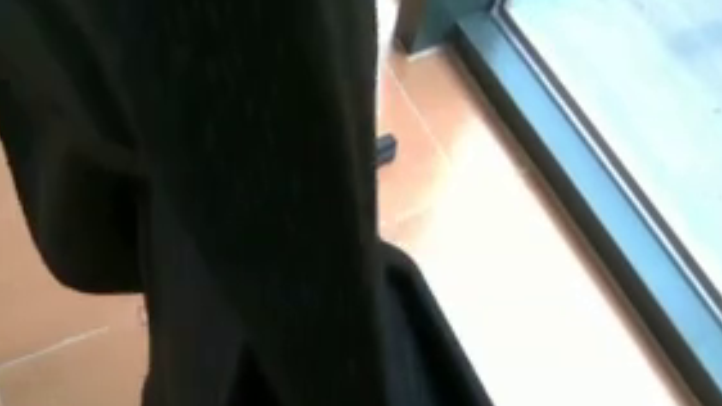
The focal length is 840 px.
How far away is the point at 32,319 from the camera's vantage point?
1.268m

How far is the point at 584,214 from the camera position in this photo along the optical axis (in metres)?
1.471

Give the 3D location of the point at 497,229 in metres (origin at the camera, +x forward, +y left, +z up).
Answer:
(1.458, -0.228, -0.049)

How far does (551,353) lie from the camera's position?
1.341 m

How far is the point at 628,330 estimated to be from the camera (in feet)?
4.556

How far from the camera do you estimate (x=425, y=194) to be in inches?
58.23

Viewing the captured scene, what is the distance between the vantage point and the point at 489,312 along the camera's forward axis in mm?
1365

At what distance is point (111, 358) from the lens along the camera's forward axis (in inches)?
49.04

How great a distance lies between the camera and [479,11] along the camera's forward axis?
1702mm

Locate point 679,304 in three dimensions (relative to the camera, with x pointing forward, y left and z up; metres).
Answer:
(1.382, -0.508, -0.167)

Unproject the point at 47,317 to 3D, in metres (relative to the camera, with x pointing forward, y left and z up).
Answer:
(1.271, 0.502, -0.181)

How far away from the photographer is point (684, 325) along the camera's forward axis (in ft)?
4.471
